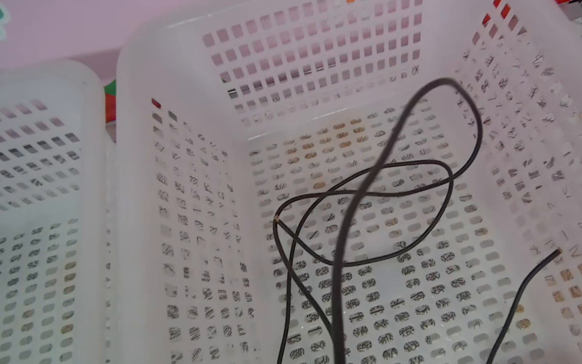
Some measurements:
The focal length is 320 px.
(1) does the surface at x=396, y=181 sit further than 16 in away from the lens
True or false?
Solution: false
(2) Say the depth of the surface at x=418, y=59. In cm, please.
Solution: 27.5 cm.
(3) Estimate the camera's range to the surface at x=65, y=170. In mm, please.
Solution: 295 mm from the camera.
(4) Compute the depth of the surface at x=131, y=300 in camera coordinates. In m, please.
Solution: 0.157 m or so.
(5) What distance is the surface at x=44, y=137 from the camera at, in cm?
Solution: 27.1 cm, roughly.
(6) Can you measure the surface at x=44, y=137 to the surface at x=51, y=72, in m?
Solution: Straight line: 0.057 m.
